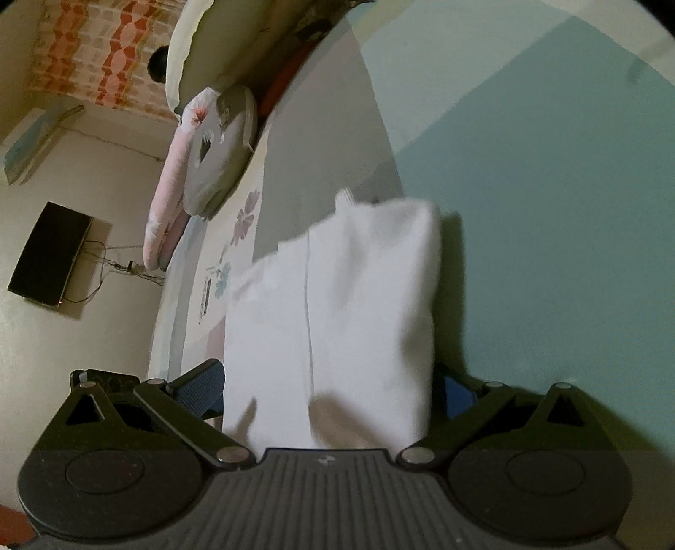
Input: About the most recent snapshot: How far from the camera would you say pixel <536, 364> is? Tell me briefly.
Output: 9.6 centimeters.
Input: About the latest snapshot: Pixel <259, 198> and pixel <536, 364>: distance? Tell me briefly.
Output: Looks like 42.3 centimeters.
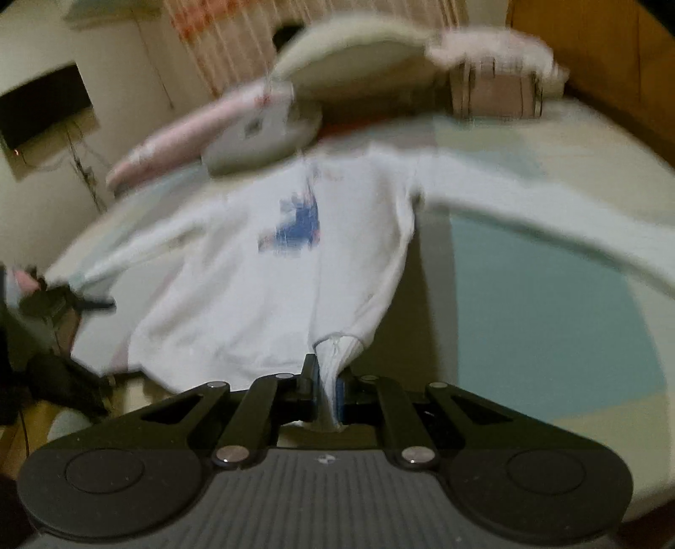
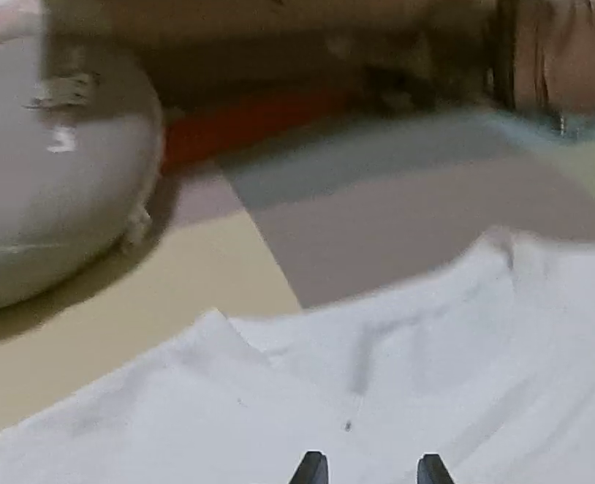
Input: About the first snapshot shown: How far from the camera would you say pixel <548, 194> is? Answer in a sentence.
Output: I'd estimate 10.4 centimeters.
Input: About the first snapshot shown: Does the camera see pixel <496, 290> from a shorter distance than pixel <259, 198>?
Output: yes
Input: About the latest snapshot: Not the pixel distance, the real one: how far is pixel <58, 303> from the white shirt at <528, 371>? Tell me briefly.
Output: Close to 24.2 centimeters.
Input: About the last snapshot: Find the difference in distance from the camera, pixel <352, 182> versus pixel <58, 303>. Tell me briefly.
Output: Just about 9.0 centimeters.
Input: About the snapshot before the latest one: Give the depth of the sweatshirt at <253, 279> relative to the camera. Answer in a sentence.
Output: It's about 36.2 centimeters away.
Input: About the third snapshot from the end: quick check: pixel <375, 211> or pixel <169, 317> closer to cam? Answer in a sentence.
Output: Pixel <375, 211> is closest.
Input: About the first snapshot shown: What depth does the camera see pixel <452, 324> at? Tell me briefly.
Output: Looks like 13.4 centimeters.
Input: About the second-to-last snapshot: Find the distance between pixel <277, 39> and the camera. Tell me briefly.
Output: Approximately 112.1 centimeters.
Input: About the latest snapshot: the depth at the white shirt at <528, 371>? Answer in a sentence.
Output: It's roughly 20.8 centimeters from the lens.
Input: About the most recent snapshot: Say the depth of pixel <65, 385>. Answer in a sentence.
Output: Pixel <65, 385> sits about 23.0 centimeters away.
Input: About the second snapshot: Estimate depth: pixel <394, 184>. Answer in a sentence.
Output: I'd say 37.3 centimeters.
